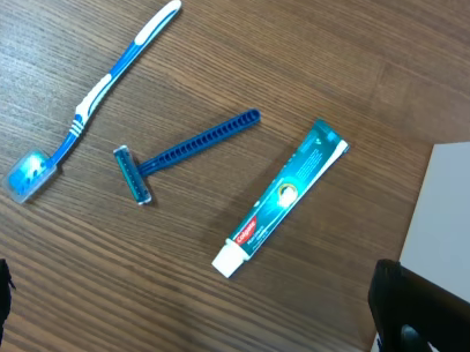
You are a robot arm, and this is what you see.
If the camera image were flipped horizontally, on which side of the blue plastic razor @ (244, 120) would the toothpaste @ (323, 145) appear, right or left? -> left
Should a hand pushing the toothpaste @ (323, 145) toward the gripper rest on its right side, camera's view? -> yes
